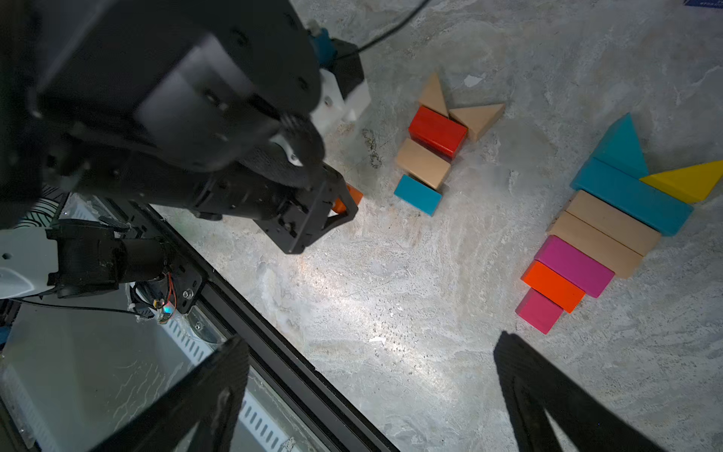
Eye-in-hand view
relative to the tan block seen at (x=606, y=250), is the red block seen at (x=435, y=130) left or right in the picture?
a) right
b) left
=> b)
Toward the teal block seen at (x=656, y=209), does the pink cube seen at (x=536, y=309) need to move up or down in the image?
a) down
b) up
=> b)
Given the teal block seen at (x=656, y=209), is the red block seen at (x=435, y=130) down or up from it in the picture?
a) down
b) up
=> b)
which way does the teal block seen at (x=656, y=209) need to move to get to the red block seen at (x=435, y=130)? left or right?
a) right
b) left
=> b)
